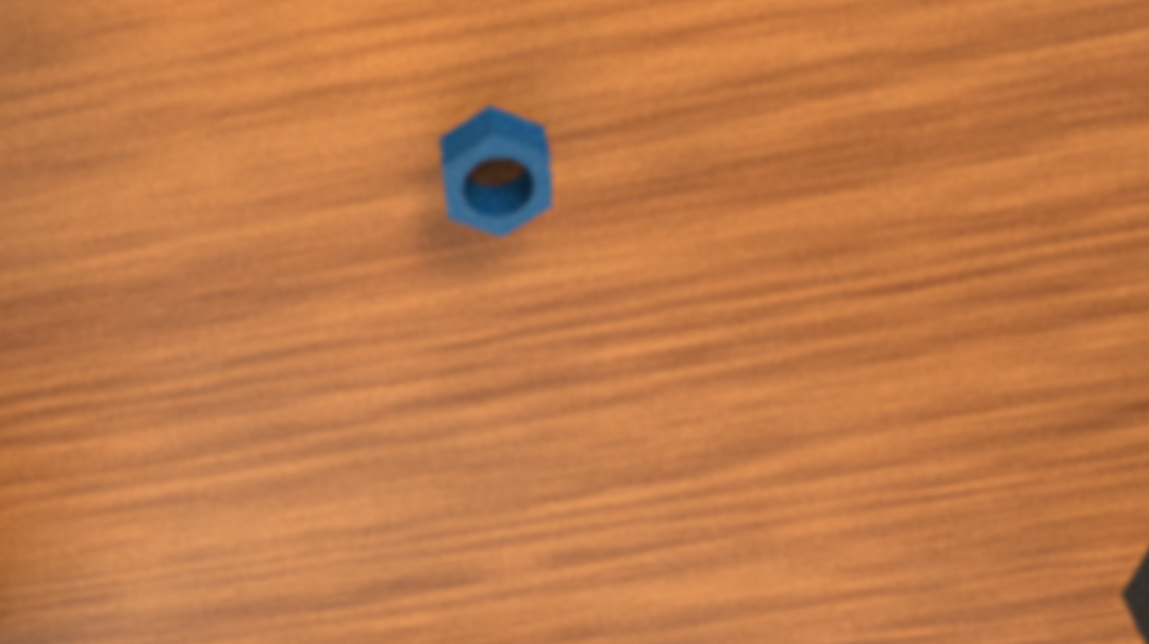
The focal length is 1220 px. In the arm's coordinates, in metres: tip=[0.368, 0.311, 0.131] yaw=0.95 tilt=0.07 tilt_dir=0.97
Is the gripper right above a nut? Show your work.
Nut: pixel (503, 198)
Going straight down, the gripper lands at: (427, 114)
Error right in the image: about 0.008 m
Error up in the image: about -0.010 m
Image right, in the arm's axes = (cos(yaw), sin(yaw)) = (cos(0.95), sin(0.95)) = (0.582, 0.813)
Image up, in the arm's axes = (-sin(yaw), cos(yaw)) = (-0.813, 0.582)
Move = error right * image right + error up * image up = 0.008 * (0.582, 0.813) + (-0.010) * (-0.813, 0.582) = (0.013, 0.001) m
Goal = tip + move = (0.368, 0.311) + (0.013, 0.001) = (0.381, 0.312) m
Length of the move = sqrt(0.013^2 + 0.001^2) = 0.013 m
Lined up (within 0.02 m)? 0.013 < 0.02, so yes
